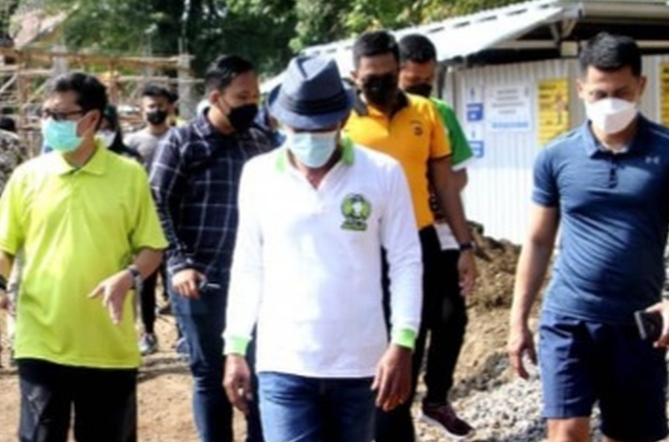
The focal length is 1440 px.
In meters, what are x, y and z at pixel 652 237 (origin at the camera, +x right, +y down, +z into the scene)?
(1.08, 0.06, 4.99)

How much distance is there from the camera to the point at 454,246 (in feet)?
23.3

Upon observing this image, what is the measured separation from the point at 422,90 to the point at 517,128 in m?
8.39

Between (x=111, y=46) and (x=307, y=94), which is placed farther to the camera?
(x=111, y=46)

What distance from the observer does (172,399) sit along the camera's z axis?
9318mm

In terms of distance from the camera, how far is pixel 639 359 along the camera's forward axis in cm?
498

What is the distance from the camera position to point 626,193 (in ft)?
16.3

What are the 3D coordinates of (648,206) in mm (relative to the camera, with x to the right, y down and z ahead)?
(1060, -46, 4965)

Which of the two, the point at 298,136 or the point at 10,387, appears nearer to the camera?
the point at 298,136

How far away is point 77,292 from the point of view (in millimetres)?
5189

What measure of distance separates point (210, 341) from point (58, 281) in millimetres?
1322

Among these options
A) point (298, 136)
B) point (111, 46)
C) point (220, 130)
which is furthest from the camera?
point (111, 46)

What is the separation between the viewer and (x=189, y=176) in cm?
643

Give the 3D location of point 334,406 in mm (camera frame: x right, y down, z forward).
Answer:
(1, 603, 4661)

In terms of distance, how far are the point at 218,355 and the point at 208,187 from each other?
2.47ft

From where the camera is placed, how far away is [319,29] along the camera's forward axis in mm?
27955

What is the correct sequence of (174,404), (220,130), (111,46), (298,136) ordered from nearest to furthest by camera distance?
(298,136) < (220,130) < (174,404) < (111,46)

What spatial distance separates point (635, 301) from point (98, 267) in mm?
1903

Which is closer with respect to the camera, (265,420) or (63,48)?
(265,420)

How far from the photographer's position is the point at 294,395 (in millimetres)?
4591

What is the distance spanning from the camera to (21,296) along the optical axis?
17.3 feet

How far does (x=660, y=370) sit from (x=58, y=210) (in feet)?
7.27

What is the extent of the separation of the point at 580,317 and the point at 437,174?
1740 mm
